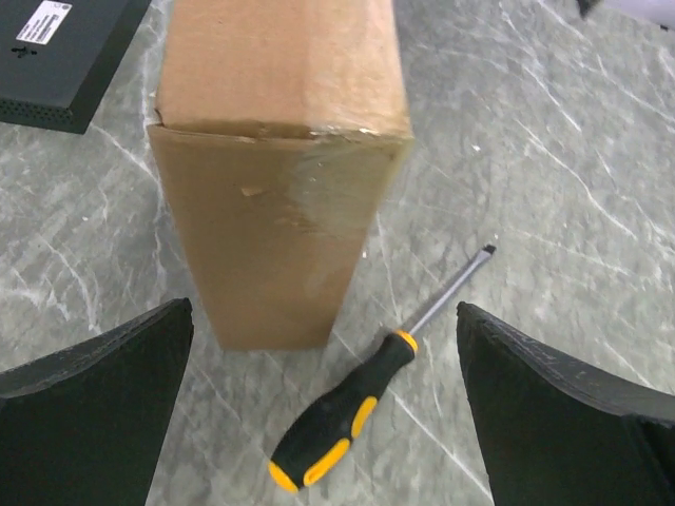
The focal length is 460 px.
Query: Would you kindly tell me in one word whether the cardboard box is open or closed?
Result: Closed
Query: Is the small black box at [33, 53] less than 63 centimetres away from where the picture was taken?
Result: Yes.
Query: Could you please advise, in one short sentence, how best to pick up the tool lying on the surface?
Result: Grip it around the middle of its thick handle and keep the metal tip pointed away from people.
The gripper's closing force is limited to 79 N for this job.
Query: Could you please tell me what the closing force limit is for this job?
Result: The limit is 79 N.
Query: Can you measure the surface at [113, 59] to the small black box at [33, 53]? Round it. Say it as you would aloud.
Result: Five centimetres.
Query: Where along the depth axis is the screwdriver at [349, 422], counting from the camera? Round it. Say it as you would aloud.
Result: Twenty-three centimetres.
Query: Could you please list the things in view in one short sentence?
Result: There is a cardboard box, a screwdriver, a black device with a white label, and part of a pale object at the top right, all on a grey marbled surface.
